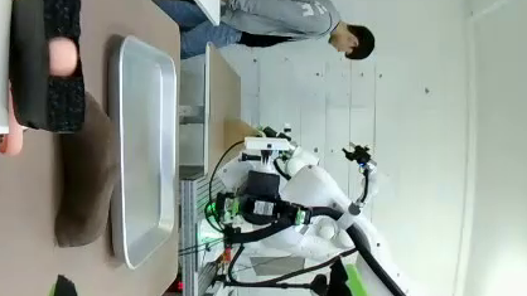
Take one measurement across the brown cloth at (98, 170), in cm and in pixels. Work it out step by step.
Real size ≈ 6.7 cm
Opposite edges: (62, 169), (118, 171)
Size in the image = sqrt((118 - 62)^2 + (171 - 169)^2) = 56 px
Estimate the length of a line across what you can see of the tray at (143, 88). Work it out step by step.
Real size ≈ 36.6 cm
Opposite edges: (143, 42), (143, 261)
Size in the image = 261 - 42 = 219 px
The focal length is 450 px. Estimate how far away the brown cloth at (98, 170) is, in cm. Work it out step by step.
Depth = focal length * real size / size in the image = 450 * 6.7 / 56 = 53.8 cm
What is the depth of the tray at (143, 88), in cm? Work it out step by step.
Depth = focal length * real size / size in the image = 450 * 36.6 / 219 = 75.2 cm
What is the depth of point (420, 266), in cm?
352.1
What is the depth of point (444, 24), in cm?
328.6
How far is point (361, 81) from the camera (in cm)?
363.1
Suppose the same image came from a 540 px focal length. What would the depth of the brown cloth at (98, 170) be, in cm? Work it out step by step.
Depth = focal length * real size / size in the image = 540 * 6.7 / 56 = 64.6 cm
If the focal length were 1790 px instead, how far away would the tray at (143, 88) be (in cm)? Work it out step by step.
Depth = focal length * real size / size in the image = 1790 * 36.6 / 219 = 299.2 cm
